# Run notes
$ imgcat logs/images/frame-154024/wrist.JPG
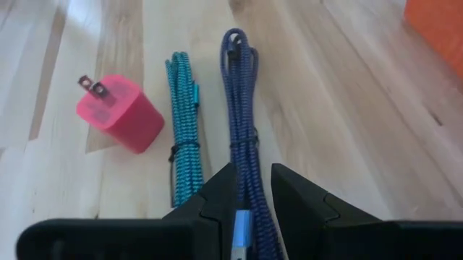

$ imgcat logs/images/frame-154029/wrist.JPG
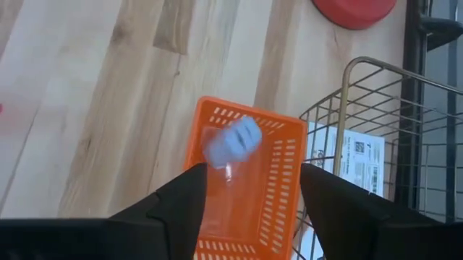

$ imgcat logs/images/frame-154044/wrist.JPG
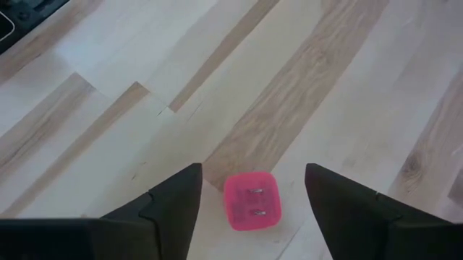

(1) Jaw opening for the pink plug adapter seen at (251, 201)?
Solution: Roughly 3 cm.
